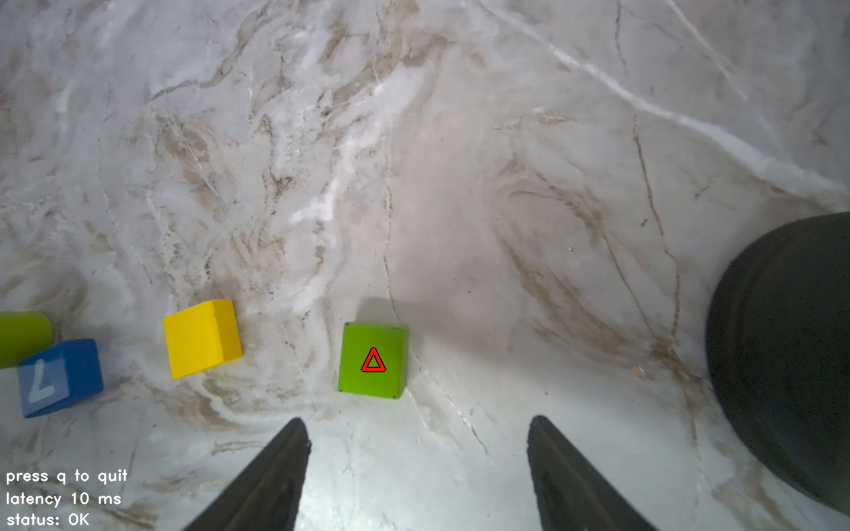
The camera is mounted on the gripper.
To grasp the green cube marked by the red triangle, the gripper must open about 31 mm.
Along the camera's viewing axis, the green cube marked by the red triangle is 136 mm out.
